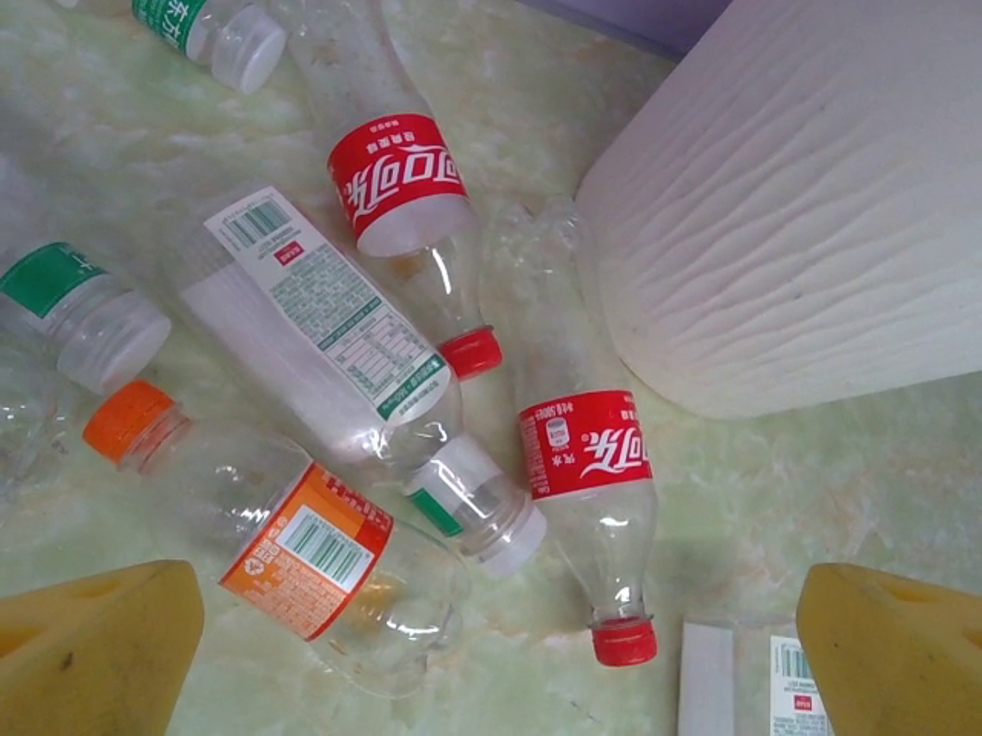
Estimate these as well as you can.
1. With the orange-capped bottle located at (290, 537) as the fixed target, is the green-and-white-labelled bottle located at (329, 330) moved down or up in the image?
down
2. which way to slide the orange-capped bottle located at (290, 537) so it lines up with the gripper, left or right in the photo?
right
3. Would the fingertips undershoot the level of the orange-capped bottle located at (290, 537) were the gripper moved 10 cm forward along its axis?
no
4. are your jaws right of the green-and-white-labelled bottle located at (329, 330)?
yes
